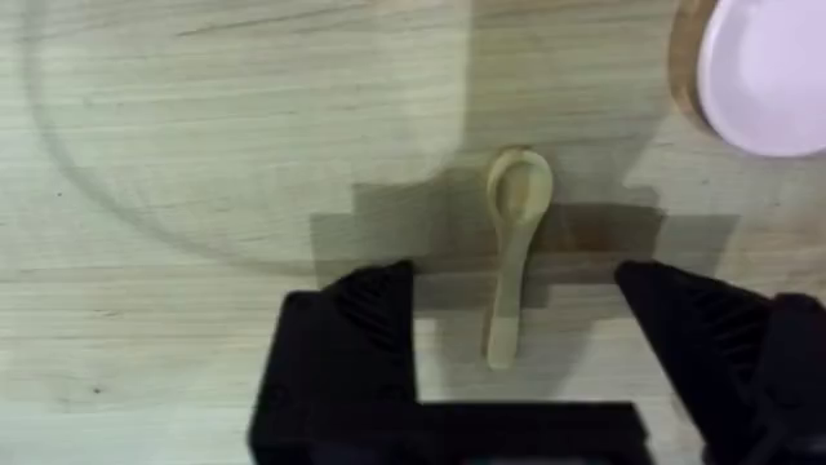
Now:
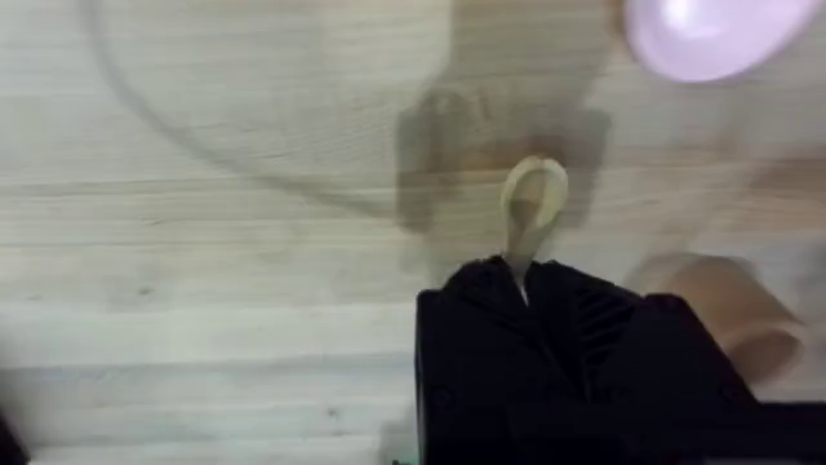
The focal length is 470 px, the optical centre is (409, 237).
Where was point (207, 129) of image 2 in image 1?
[169, 208]
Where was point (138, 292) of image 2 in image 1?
[91, 391]
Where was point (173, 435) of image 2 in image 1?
out of view
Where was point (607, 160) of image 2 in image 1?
[661, 244]
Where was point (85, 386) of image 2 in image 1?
out of view
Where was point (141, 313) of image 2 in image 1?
[94, 414]
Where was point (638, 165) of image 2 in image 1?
[699, 250]
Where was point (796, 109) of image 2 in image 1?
out of view
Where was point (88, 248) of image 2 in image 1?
[28, 343]
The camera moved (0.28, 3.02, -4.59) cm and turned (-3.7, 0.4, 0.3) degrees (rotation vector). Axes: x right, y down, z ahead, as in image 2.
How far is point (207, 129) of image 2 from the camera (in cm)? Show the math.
In image 1: (169, 208)
Lens distortion: small
Corrected for the turn = (169, 208) rotated by (3.7, -0.4, -0.3) degrees = (163, 178)
Parallax in y = 178 - 129 = 49 px
Pixels from centre = 178 - 237 = -59 px
Depth = (focal length * move down - pixels from centre * move ahead) / parallax = (470 * 3.02 - (-59) * (-4.59)) / 49 = (1419.4 - 270.81) / 49 = 1148.59 / 49 = 23.4 cm
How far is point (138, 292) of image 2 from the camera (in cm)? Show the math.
In image 1: (91, 391)
Lens distortion: small
Corrected for the turn = (91, 391) rotated by (3.7, -0.4, -0.3) degrees = (93, 360)
Parallax in y = 360 - 292 = 68 px
Pixels from centre = 360 - 237 = 123 px
Depth = (focal length * move down - pixels from centre * move ahead) / parallax = (470 * 3.02 - 123 * (-4.59)) / 68 = (1419.4 - (-564.57)) / 68 = 1983.97 / 68 = 29.2 cm
